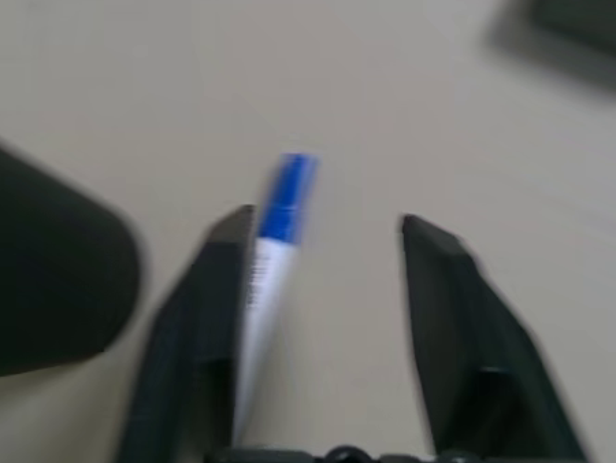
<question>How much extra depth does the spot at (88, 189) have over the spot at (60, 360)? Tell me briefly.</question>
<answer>Approximately 3.2 cm.</answer>
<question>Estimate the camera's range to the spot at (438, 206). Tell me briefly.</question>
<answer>Approximately 18.9 cm.</answer>
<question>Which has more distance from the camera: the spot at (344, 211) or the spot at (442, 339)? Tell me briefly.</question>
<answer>Probably the spot at (344, 211).</answer>
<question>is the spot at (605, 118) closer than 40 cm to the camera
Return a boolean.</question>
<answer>True</answer>
